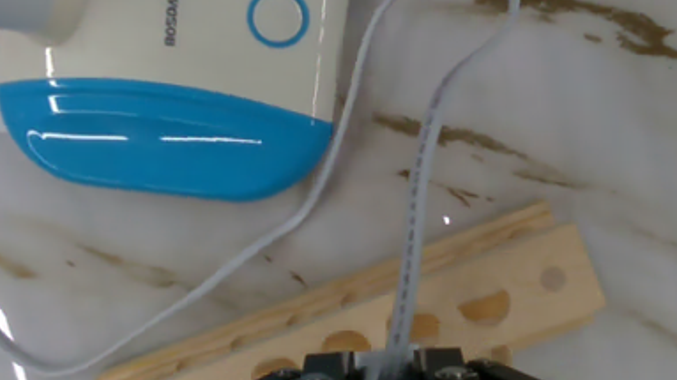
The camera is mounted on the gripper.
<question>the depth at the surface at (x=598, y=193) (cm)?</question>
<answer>36.7 cm.</answer>
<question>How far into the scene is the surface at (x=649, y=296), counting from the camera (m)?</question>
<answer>0.371 m.</answer>
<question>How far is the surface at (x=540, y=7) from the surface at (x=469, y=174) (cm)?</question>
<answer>8.3 cm.</answer>
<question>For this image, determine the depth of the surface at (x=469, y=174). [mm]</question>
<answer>370 mm.</answer>
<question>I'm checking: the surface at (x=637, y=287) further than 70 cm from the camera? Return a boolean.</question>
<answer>False</answer>
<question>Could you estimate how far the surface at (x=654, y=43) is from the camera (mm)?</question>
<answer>356 mm.</answer>
